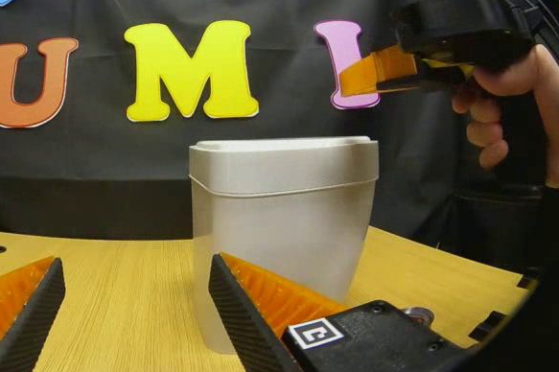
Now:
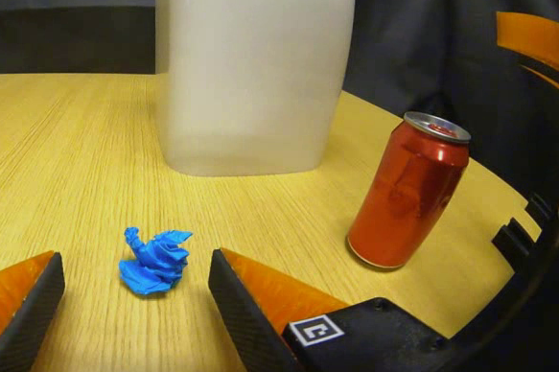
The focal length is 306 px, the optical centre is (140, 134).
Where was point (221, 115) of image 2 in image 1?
hidden
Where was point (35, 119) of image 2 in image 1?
[87, 304]
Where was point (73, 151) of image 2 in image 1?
[129, 343]
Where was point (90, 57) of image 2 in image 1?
[125, 223]
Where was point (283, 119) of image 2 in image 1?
hidden
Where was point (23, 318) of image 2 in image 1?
on the gripper
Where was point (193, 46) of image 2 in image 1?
hidden
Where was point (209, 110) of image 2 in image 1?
hidden
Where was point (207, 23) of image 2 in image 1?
hidden
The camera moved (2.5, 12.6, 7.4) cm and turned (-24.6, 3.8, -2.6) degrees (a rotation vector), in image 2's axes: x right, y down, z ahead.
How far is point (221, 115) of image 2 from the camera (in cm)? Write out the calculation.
Same point in image 1: hidden, so can't triangulate
Depth ≈ 26.2 cm
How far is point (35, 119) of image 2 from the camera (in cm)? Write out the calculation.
Same point in image 1: (87, 304)
Lens distortion: too large to triangulate
Depth ≈ 41.0 cm
